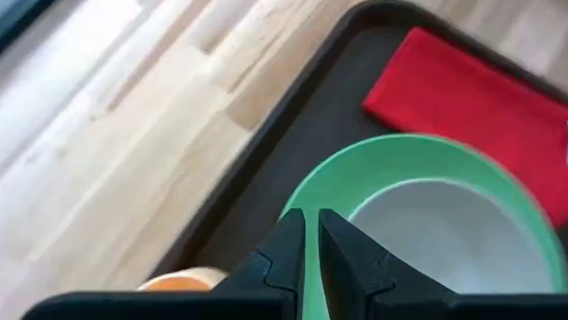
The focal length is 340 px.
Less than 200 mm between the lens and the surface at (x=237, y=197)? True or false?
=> false
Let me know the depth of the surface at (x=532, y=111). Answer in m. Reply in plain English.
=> The distance from the camera to the surface at (x=532, y=111) is 0.347 m.
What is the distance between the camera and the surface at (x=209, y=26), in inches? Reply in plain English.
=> In camera coordinates, the surface at (x=209, y=26) has a depth of 14.9 in.
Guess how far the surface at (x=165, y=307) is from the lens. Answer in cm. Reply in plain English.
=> The surface at (x=165, y=307) lies at roughly 3.4 cm from the camera.
